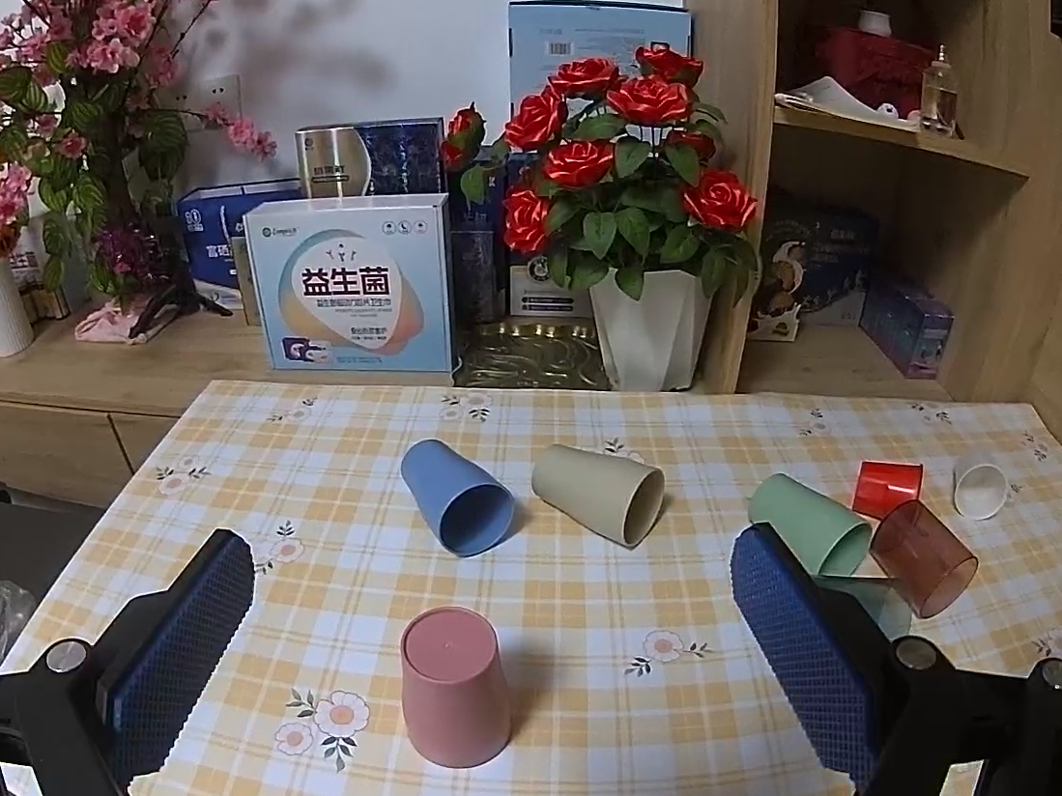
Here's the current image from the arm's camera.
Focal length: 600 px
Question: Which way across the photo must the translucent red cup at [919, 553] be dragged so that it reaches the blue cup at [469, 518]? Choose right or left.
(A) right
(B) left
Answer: (B)

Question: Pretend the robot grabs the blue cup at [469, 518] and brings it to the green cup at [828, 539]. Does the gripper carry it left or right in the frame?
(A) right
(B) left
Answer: (A)

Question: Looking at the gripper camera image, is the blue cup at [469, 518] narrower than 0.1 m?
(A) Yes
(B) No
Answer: (A)

